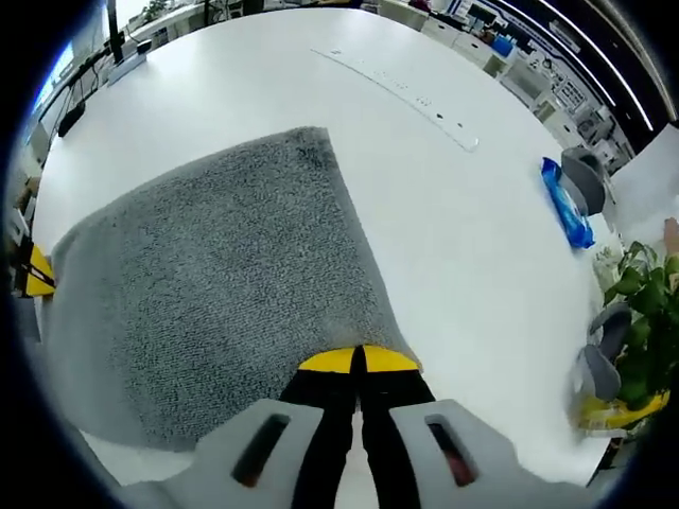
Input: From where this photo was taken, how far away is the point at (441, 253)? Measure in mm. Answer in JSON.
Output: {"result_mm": 159}
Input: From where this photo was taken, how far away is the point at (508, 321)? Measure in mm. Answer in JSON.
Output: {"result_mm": 154}
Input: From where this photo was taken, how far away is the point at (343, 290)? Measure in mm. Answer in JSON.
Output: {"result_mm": 118}
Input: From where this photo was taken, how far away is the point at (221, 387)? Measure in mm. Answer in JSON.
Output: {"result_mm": 86}
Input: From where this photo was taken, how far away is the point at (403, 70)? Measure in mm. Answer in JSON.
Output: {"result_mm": 277}
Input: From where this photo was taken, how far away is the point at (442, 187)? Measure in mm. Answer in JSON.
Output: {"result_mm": 186}
